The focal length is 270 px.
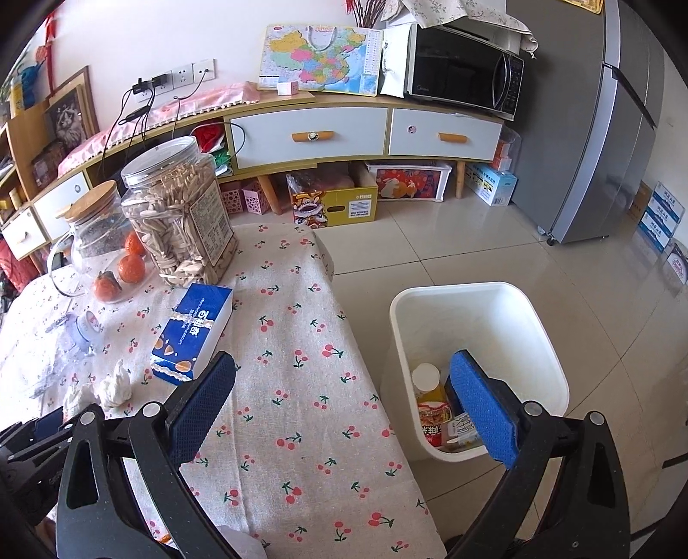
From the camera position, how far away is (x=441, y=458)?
20.0cm

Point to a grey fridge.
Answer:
(602, 129)

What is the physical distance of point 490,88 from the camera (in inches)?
24.58

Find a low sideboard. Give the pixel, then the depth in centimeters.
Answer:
[344,133], 72.8 centimeters

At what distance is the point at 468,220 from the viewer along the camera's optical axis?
948mm

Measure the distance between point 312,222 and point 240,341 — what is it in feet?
2.183

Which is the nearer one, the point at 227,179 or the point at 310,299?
the point at 310,299

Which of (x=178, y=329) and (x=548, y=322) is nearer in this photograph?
(x=178, y=329)

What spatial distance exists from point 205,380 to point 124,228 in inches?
11.42

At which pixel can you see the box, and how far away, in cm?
(194, 336), 20.8 cm

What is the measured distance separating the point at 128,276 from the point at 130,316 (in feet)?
0.182

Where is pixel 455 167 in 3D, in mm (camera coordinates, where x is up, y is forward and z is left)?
(478, 983, -471)

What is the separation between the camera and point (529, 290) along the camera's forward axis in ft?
2.318

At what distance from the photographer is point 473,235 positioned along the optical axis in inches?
34.77

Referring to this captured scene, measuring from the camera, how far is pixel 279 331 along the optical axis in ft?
0.787

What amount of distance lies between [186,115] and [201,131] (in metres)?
0.092

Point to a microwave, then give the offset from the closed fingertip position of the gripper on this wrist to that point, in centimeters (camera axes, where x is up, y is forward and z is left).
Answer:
[465, 73], offset (69.1, 45.1, -38.0)

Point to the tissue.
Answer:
(116,385)

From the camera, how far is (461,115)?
0.725 meters

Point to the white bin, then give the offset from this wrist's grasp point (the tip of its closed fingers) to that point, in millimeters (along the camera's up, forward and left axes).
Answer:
(473, 297), offset (12, 230, -190)

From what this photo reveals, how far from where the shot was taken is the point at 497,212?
1006 mm

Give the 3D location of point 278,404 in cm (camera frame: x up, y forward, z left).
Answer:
(-9.9, 19.3, 5.3)
